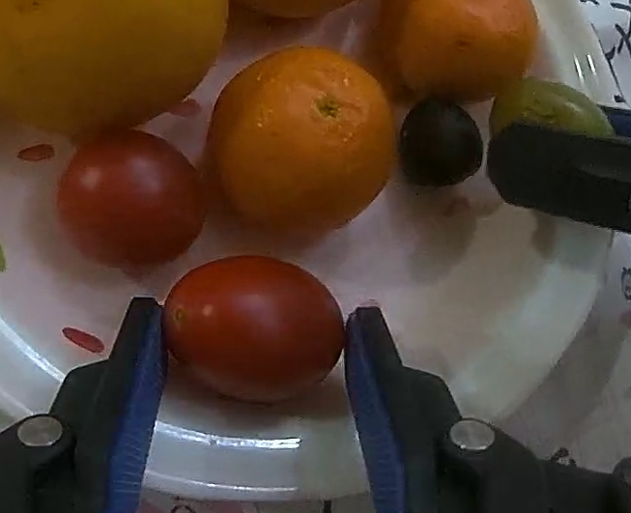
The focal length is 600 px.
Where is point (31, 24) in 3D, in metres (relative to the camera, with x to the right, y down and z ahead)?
(-0.053, -0.043, 0.096)

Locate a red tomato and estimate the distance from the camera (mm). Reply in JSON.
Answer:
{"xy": [131, 197], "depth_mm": 120}

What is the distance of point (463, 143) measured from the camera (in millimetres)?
150

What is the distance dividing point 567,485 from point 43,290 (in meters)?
0.110

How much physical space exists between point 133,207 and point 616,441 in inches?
6.23

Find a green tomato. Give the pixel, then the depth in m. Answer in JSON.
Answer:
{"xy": [550, 100], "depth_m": 0.132}

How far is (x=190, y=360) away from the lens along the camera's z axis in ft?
0.372

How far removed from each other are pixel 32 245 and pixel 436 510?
0.103m

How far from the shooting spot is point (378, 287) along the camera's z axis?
0.154 meters

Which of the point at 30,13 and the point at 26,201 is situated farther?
the point at 26,201

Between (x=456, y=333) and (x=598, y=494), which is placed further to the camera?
(x=456, y=333)

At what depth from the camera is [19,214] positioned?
0.126 meters

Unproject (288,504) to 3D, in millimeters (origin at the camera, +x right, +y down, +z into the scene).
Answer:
(-6, 64, 143)

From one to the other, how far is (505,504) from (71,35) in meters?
0.105

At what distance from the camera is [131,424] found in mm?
87

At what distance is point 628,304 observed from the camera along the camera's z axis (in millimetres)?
174

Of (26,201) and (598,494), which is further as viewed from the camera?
(26,201)

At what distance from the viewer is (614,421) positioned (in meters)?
0.167

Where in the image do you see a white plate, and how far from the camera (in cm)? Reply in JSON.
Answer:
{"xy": [250, 460], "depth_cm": 11.7}

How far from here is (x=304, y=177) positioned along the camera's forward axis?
0.404ft
